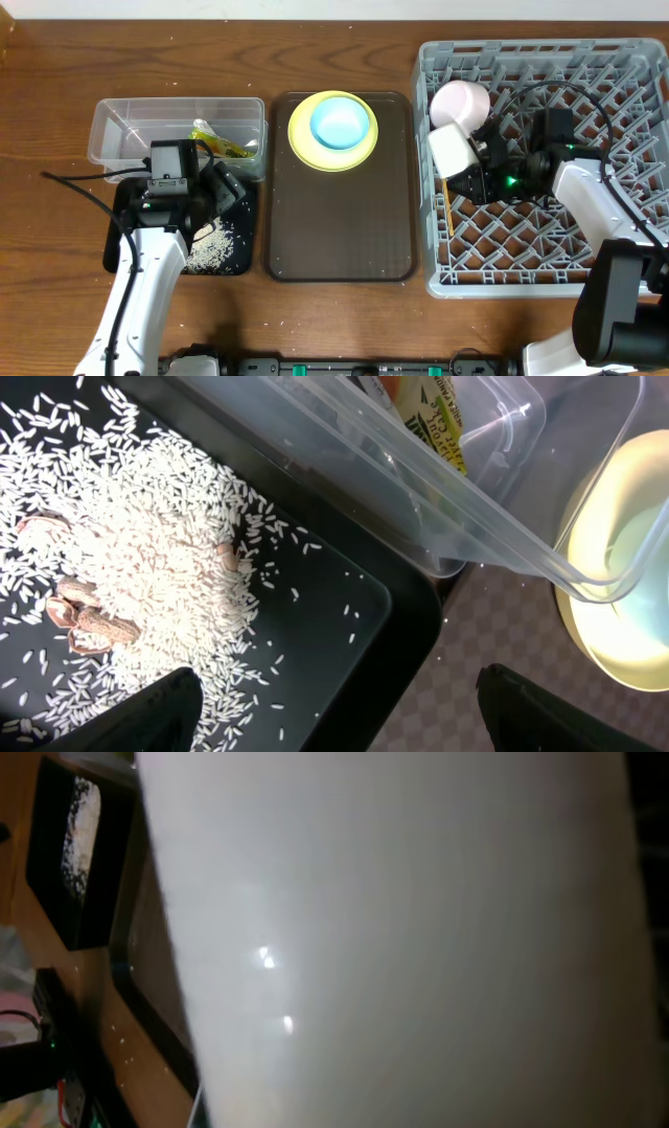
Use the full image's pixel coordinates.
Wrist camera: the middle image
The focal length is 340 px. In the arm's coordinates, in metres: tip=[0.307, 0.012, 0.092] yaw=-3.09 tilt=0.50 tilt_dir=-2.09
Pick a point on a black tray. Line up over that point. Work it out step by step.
Black tray: pixel (345, 617)
Spot straight below the gripper: (284, 617)
Error right in the image ≈ 0.036 m
Error up in the image ≈ -0.002 m
Image right, in the arm's axes = (cos(yaw), sin(yaw)) = (cos(-3.09), sin(-3.09)) = (-0.999, -0.052)
Image up, in the arm's axes = (-sin(yaw), cos(yaw)) = (0.052, -0.999)
Move = error right × image right + error up × image up = 0.036 × (-0.999, -0.052) + (-0.002) × (0.052, -0.999) = (-0.036, 0.000) m
New position = tip + move = (0.307, 0.012) + (-0.036, 0.000) = (0.271, 0.012) m
Distance to move = √((-0.036)² + 0.000²) = 0.036 m
Lined up before the move (within 0.02 m)? 0.036 ≥ 0.02, so no
